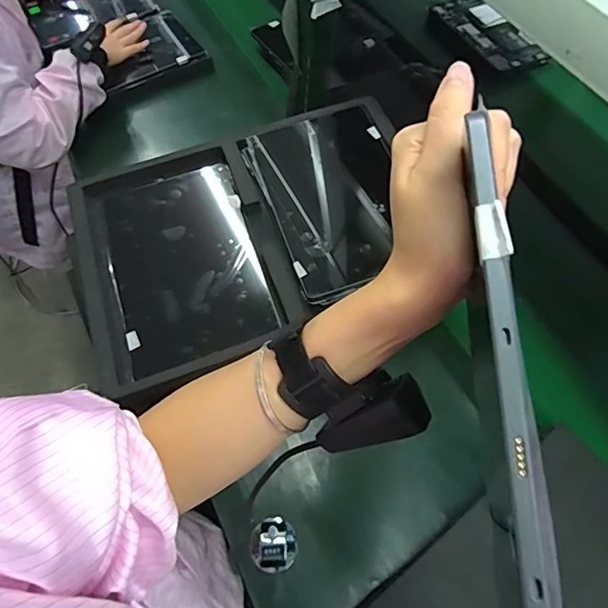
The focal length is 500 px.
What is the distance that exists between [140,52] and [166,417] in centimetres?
88.1

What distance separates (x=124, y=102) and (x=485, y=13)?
2.763ft

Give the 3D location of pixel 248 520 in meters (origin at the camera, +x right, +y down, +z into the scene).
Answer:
(-0.066, 0.254, 0.617)

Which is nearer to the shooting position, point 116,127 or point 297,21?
point 297,21

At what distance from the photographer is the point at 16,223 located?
41.89 inches

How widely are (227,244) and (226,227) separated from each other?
0.02 metres

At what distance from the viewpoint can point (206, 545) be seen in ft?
1.88

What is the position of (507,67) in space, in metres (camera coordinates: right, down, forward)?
(0.426, -0.497, 1.013)

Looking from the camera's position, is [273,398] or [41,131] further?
[41,131]

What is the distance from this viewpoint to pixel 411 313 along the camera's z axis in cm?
24.8

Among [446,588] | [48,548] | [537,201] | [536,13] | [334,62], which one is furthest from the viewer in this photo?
[537,201]

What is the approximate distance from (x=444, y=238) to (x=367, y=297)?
0.05 metres

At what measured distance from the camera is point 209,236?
1.997 feet

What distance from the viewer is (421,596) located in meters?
0.55

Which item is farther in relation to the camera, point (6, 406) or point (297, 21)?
point (297, 21)

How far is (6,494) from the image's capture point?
0.22 metres

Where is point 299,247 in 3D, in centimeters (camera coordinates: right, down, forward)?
(-0.6, -6.7, 57.6)

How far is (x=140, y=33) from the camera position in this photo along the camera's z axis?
37.43 inches

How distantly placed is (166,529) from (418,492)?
1.465 feet

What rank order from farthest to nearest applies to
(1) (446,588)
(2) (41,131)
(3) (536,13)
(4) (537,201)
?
(4) (537,201) > (2) (41,131) > (1) (446,588) > (3) (536,13)

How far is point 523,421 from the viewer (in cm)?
17.2

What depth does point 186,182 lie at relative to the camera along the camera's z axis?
64.3 cm

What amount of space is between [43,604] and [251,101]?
0.91 metres
